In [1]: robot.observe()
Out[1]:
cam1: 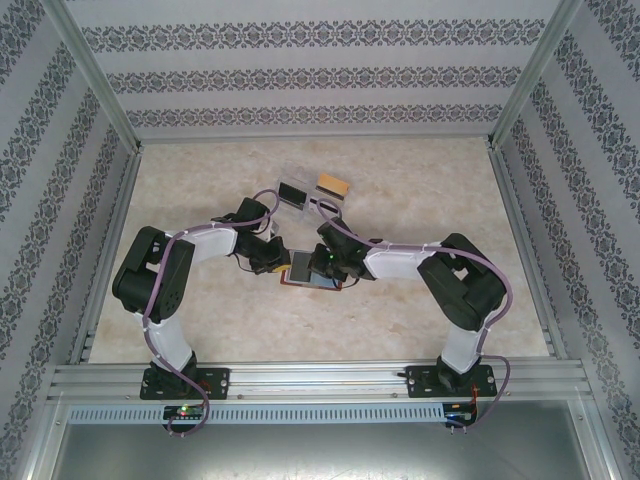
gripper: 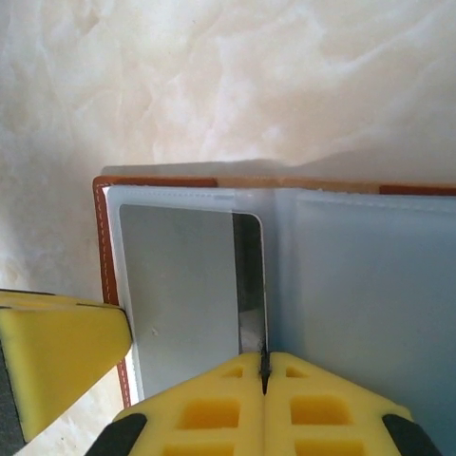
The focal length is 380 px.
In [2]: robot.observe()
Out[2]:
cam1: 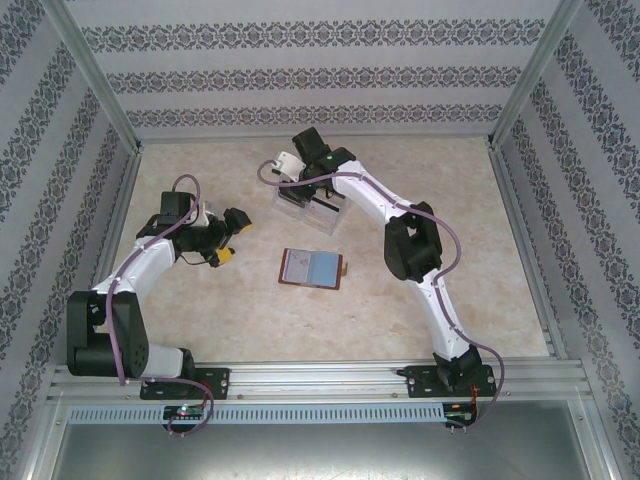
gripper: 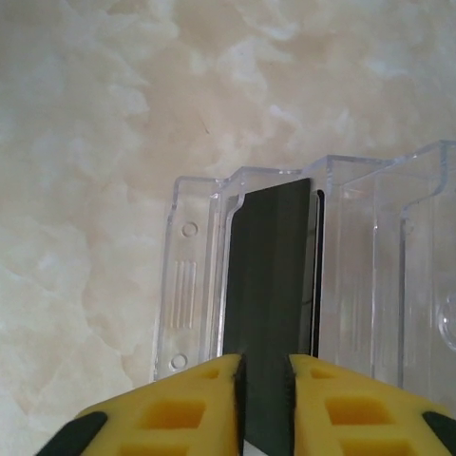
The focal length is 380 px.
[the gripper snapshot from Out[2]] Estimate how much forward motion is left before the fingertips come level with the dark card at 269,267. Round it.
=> 4 cm.
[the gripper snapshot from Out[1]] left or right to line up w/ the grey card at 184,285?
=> Left.
